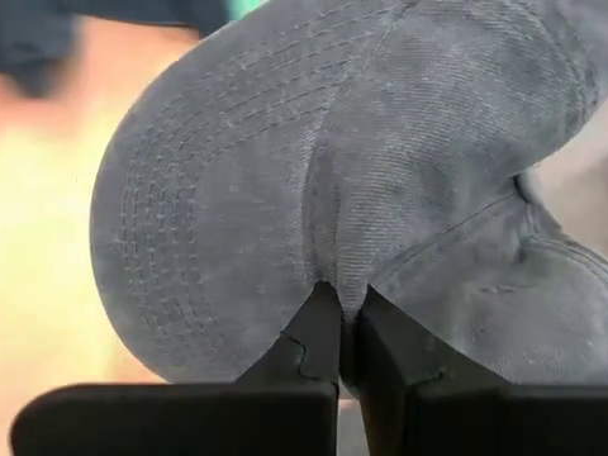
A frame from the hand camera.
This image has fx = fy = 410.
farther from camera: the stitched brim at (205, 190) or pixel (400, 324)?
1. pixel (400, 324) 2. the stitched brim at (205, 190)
2. the stitched brim at (205, 190)
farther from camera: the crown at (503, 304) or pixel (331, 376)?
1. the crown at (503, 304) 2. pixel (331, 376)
1. the crown at (503, 304)
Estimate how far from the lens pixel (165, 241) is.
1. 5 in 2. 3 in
1. 5 in
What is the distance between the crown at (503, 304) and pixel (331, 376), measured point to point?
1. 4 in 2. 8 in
1. 4 in
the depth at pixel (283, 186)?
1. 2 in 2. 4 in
2. 4 in
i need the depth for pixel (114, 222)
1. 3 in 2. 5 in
2. 5 in
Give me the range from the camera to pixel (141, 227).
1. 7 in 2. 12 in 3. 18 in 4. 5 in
4. 5 in
